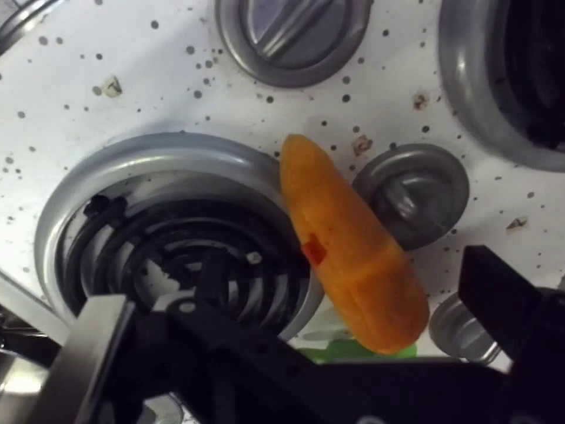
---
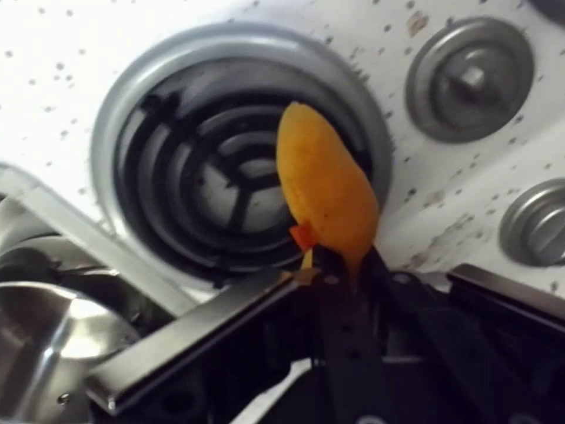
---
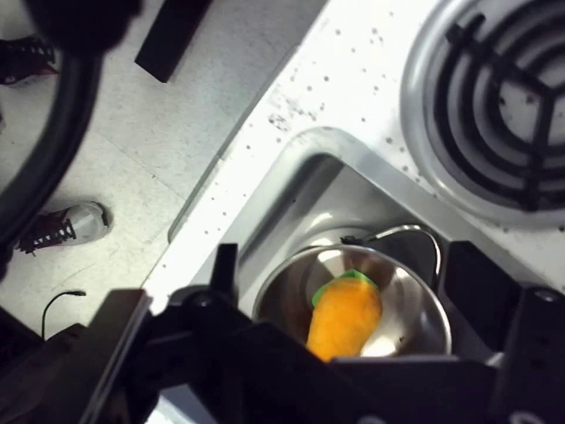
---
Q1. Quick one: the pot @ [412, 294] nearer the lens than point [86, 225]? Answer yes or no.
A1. yes

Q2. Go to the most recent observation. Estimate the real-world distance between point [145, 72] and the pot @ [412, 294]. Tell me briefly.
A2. It comes to 0.743m.

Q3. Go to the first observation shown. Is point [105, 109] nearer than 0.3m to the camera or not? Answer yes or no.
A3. yes

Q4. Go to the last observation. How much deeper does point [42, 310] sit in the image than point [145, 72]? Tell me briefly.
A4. Approximately 0.231m.

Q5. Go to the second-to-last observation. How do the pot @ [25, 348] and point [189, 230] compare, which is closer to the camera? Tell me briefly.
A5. Point [189, 230] is the nearer one.

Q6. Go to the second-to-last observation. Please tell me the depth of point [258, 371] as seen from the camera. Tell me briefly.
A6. Estimated at 0.120m.

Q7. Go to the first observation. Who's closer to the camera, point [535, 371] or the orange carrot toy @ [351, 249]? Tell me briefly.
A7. That's point [535, 371].

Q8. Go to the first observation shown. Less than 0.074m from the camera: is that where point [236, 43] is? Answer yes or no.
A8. no

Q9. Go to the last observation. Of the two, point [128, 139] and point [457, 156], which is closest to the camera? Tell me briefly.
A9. Point [457, 156].

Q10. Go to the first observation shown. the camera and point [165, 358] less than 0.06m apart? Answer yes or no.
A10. no

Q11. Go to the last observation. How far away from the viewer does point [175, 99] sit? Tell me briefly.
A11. Roughly 0.846m.

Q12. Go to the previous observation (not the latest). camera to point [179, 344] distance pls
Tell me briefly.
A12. Roughly 0.097m from the viewpoint.

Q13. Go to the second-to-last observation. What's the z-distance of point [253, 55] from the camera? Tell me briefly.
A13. Roughly 0.169m from the viewpoint.

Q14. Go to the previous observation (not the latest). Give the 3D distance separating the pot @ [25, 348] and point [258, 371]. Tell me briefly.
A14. 0.241m

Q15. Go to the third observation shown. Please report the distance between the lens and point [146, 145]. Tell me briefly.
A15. Point [146, 145] sits about 0.885m away.

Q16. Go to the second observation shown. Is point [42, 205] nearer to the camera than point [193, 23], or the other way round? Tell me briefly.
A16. Point [193, 23] sits closer.

